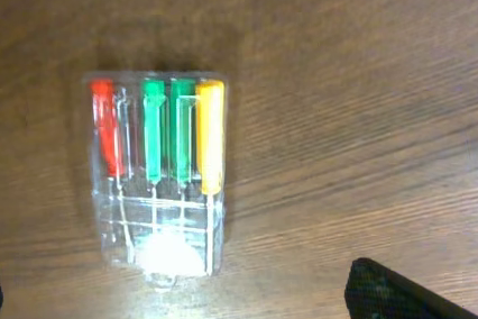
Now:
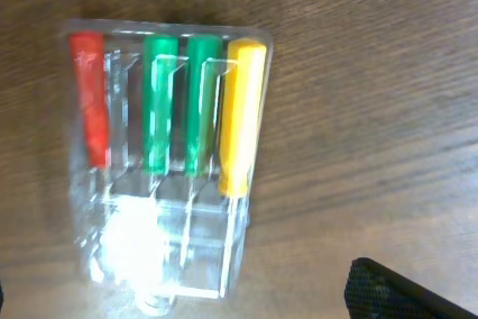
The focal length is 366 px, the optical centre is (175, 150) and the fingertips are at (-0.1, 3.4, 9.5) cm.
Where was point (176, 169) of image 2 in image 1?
[166, 176]
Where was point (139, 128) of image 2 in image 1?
[138, 147]
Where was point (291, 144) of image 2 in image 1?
[255, 155]
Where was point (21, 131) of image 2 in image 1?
[58, 151]
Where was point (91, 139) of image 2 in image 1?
[106, 156]
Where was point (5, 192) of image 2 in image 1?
[47, 197]
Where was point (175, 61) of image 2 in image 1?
[159, 98]
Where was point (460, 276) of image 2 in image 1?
[408, 261]
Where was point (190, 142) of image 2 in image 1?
[176, 155]
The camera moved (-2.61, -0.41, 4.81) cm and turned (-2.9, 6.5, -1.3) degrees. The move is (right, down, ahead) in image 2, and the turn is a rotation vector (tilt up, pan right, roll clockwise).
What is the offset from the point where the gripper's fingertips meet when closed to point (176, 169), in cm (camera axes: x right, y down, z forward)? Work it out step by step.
Match in image 1: (166, 176)
Lens distortion: small
Without the rotation = (166, 176) rotated by (2.9, -6.5, 1.3) degrees = (124, 157)
Shift in x = 124 - 176 = -52 px
Pixels from centre = 124 - 175 = -51 px
Depth = (focal length × move right - pixels from centre × move ahead) / shift = (366 × (-2.61) - (-51) × 4.81) / (-52) = (-955.26 - (-245.31)) / (-52) = -709.95 / (-52) = 13.7 cm
Right of the camera = (x - centre x) × depth / focal length = (176 - 175) × 13.7 / 366 = 0.0 cm
Down from the camera = (y - centre y) × depth / focal length = (169 - 150) × 13.7 / 366 = 0.7 cm
Offset = (right, down, depth) - fingertips = (0.0, 0.7, 13.7) - (-0.1, 3.4, 9.5) = (0.1, -2.7, 4.2) cm
If I closed now, would that point be between the fingertips? no
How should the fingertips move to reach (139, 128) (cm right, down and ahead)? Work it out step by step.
Match in image 1: (138, 147)
Lens distortion: small
Without the rotation = (138, 147) rotated by (2.9, -6.5, 1.3) degrees = (96, 127)
Shift in x = 96 - 139 = -43 px
Pixels from centre = 96 - 175 = -79 px
Depth = (focal length × move right - pixels from centre × move ahead) / shift = (366 × (-2.61) - (-79) × 4.81) / (-43) = (-955.26 - (-379.99)) / (-43) = -575.27 / (-43) = 13.4 cm
Right of the camera = (x - centre x) × depth / focal length = (139 - 175) × 13.4 / 366 = -1.3 cm
Down from the camera = (y - centre y) × depth / focal length = (128 - 150) × 13.4 / 366 = -0.8 cm
Offset = (right, down, depth) - fingertips = (-1.3, -0.8, 13.4) - (-0.1, 3.4, 9.5) = (-1.2, -4.2, 3.9) cm
If I closed now, would that point be between the fingertips? no
